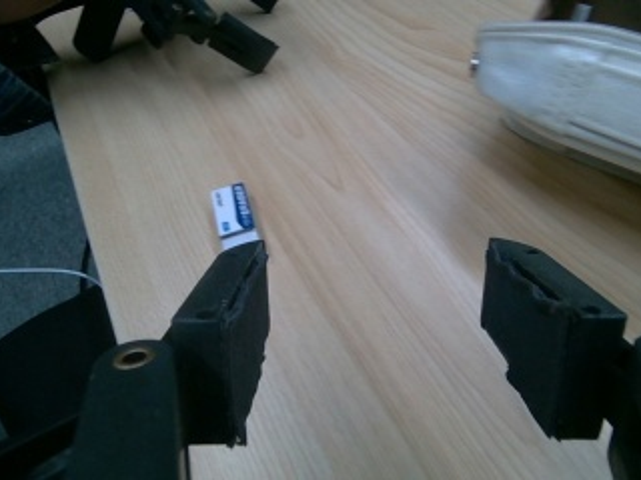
Can you tell how much farther the camera is from the point at 457,165 than from the point at 257,281?
=> 13.9 centimetres
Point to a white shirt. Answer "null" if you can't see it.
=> null
What's the distance to the point at 339,401 from the camera position?
=> 16.5 centimetres
Find any case. Give the pixel, then the depth in centimeters. Answer "null" if you can't see it.
=> 637,91, 13.5 centimetres
